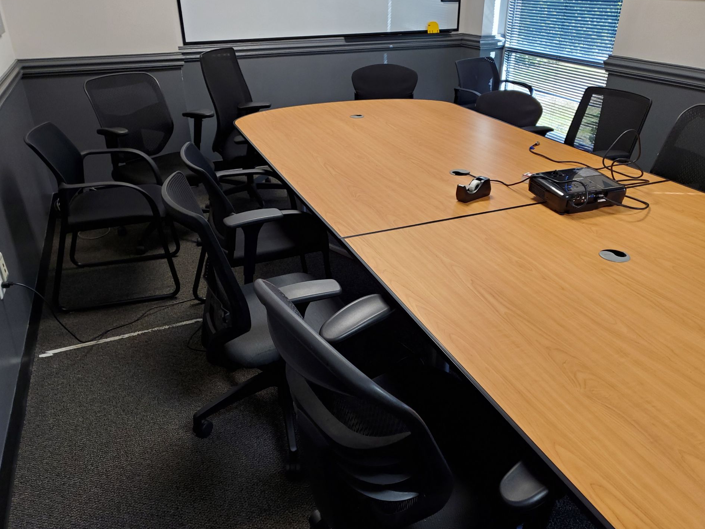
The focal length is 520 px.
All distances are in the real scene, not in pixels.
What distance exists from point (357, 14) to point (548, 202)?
322cm

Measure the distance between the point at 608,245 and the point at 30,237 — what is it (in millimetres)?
2688

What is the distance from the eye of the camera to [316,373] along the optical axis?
0.88 m

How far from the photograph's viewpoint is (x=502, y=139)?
8.47 ft

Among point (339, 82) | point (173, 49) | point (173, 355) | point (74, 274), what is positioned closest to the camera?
point (173, 355)

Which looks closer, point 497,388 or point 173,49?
point 497,388

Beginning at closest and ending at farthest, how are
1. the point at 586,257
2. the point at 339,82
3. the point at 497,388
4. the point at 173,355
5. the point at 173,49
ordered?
the point at 497,388
the point at 586,257
the point at 173,355
the point at 173,49
the point at 339,82

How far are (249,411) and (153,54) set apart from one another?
9.17ft

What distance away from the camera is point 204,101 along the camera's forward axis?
4.11 meters

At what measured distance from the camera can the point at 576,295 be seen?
4.31ft

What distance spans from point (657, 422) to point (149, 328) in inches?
83.6

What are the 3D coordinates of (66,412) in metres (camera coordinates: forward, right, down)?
(1.97, -1.09, 0.56)

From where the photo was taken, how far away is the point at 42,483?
1685 millimetres

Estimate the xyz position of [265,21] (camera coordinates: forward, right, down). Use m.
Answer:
(4.09, -0.68, -1.92)

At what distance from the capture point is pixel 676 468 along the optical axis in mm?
857

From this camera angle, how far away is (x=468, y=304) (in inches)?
50.8

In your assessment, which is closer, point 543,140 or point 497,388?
point 497,388

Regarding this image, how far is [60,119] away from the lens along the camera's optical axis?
3.55 m

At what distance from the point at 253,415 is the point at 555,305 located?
3.95ft

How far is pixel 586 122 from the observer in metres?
2.84

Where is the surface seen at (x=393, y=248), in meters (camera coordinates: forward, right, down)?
(1.57, 0.12, -0.05)

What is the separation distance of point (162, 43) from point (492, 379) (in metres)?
3.51

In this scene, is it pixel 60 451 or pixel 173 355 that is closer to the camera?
pixel 60 451
